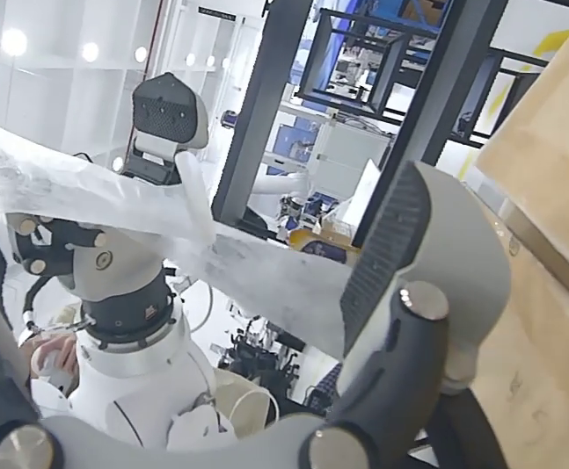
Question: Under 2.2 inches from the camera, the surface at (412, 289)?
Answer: no

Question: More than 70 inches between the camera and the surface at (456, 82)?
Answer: no

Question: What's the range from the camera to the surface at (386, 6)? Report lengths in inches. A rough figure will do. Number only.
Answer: 136

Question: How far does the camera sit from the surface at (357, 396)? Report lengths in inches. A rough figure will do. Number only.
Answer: 3

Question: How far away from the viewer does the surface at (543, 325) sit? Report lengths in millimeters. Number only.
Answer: 188

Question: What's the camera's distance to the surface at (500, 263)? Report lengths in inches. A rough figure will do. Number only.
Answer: 4

